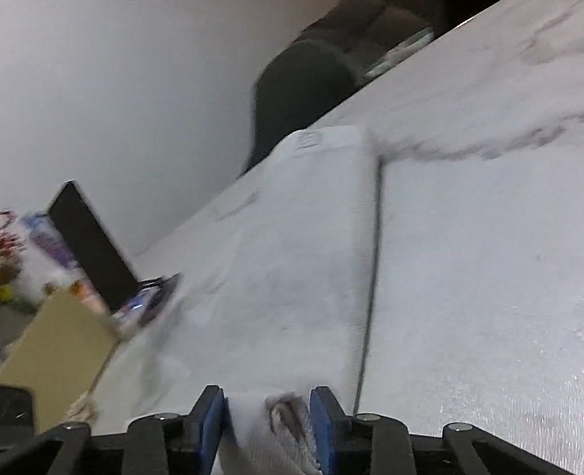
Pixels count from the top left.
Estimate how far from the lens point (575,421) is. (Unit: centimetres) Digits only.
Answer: 9.0
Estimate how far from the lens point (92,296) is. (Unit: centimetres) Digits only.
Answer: 57.7
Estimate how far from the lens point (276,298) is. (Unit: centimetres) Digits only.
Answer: 21.4
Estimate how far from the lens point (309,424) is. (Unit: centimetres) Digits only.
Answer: 13.5
